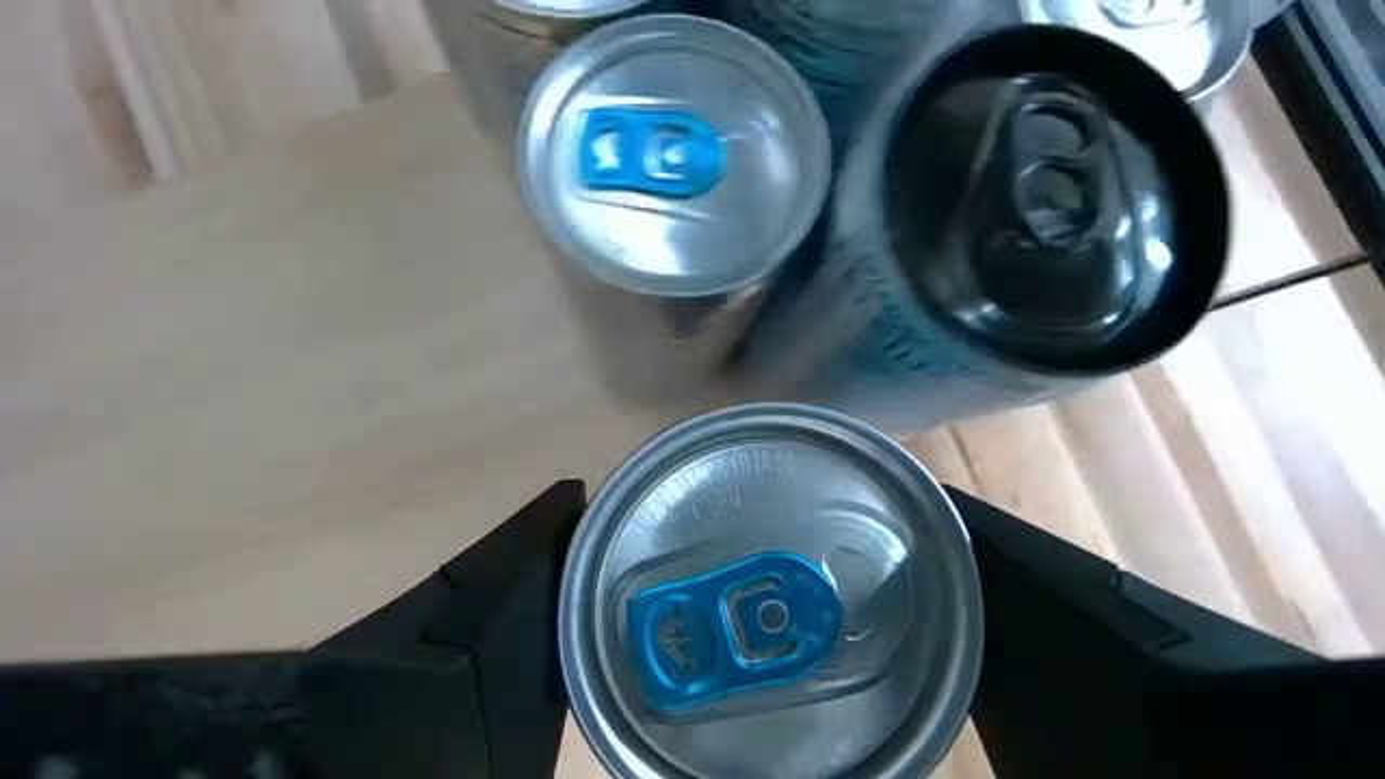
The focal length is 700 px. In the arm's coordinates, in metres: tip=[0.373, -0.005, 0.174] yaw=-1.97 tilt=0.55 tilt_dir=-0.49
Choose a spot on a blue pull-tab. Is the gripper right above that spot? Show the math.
Blue pull-tab: at (739, 626)
Spot straight below the gripper: (773, 508)
Gap right in the picture ≈ -0.008 m
Gap up in the picture ≈ -0.014 m
Picture right, in the arm's axes = (cos(yaw), sin(yaw)) = (cos(-1.97), sin(-1.97)) = (-0.389, -0.921)
Picture up, in the arm's axes = (-sin(yaw), cos(yaw)) = (0.921, -0.389)
Move = gap right × picture right + gap up × picture up = -0.008 × (-0.389, -0.921) + (-0.014) × (0.921, -0.389) = (-0.010, 0.013) m
Goal = tip + move = (0.373, -0.005) + (-0.010, 0.013) = (0.363, 0.008) m
Distance to move = √((-0.010)² + 0.013²) = 0.016 m
Lined up (within 0.02 m)? 0.016 < 0.02, so yes
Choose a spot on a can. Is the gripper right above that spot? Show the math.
Can: at (676, 152)
Spot straight below the gripper: (773, 508)
Gap right in the picture ≈ -0.016 m
Gap up in the picture ≈ 0.059 m
Picture right, in the arm's axes = (cos(yaw), sin(yaw)) = (cos(-1.97), sin(-1.97)) = (-0.389, -0.921)
Picture up, in the arm's axes = (-sin(yaw), cos(yaw)) = (0.921, -0.389)
Move = gap right × picture right + gap up × picture up = -0.016 × (-0.389, -0.921) + 0.059 × (0.921, -0.389) = (0.061, -0.008) m
Goal = tip + move = (0.373, -0.005) + (0.061, -0.008) = (0.434, -0.013) m
Distance to move = √(0.061² + (-0.008)²) = 0.062 m
Lined up (within 0.02 m)? 0.062 ≥ 0.02, so no
